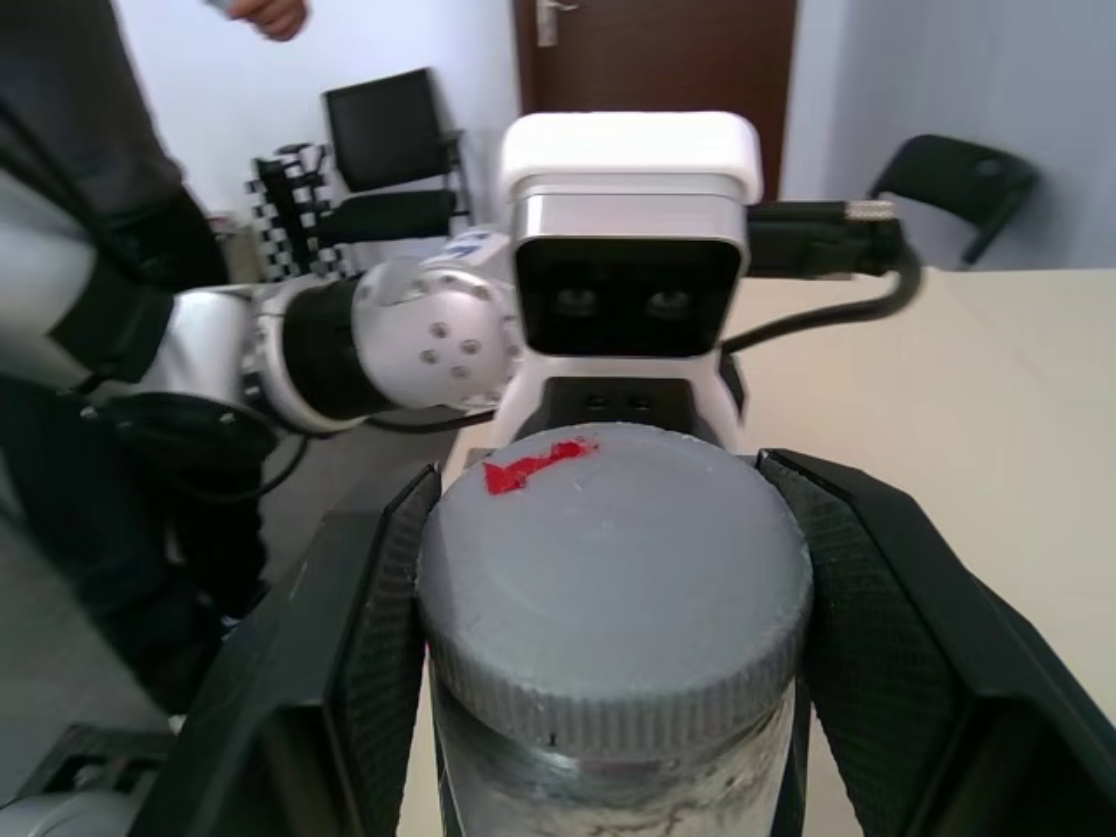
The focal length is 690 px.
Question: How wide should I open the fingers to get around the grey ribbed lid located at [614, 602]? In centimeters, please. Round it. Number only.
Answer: 4

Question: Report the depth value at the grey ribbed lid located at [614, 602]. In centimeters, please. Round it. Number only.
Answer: 7

